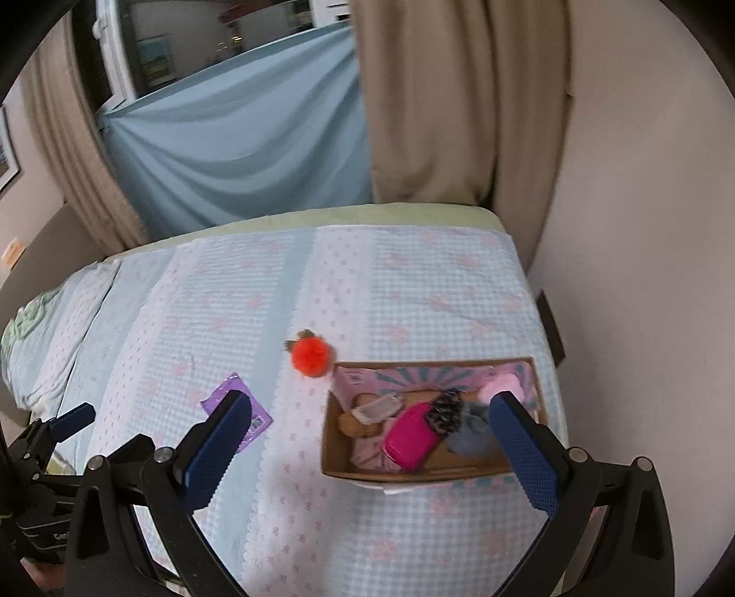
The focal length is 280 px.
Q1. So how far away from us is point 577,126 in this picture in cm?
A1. 46.1 centimetres

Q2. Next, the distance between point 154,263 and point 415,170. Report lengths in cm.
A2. 101.7 centimetres

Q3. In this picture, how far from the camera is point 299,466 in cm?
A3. 43.4 centimetres

